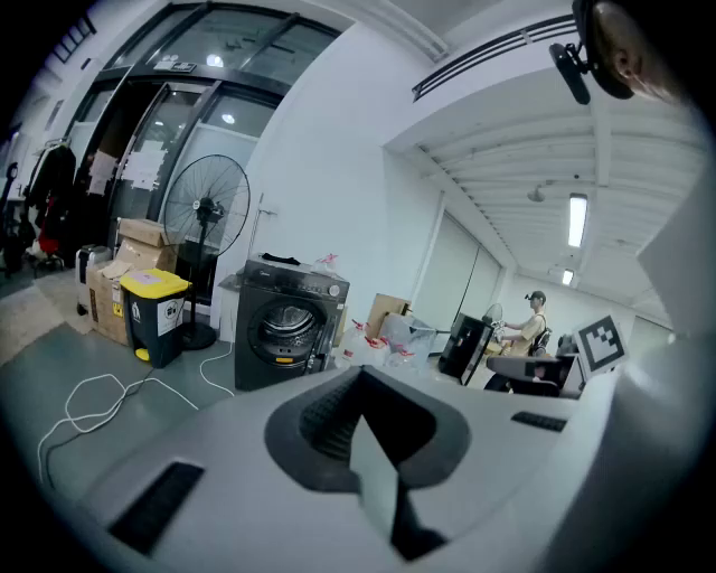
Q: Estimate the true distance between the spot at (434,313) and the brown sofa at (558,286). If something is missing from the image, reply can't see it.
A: can't see it
Q: How far is the spot at (263,249) from where the picture was taken?
A: 1.37 m.
Q: Length of the straight line joining the spot at (435,278) and the spot at (253,207)?
A: 2.70 m.
Q: Point to a washing machine. If something is missing from the image, reply can't see it.
A: (281,326)
